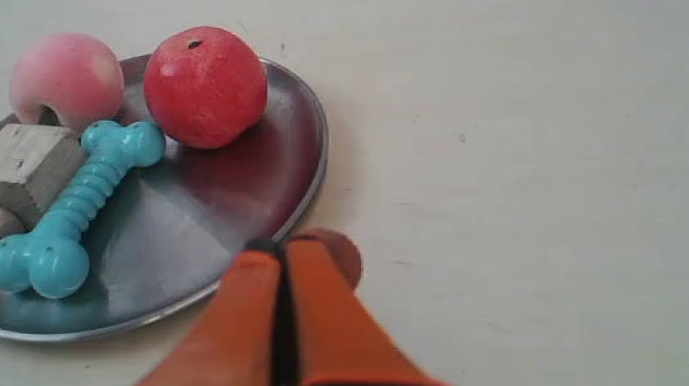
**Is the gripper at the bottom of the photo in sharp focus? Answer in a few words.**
No, it's blurry.

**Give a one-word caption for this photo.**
Tabletop

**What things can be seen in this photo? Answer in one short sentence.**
A metal plate on a pale table holds a turquoise toy bone, a wooden block, and red and pink fruit, with orange gripper fingers in front.

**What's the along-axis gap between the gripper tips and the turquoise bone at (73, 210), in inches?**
9.0 inches.

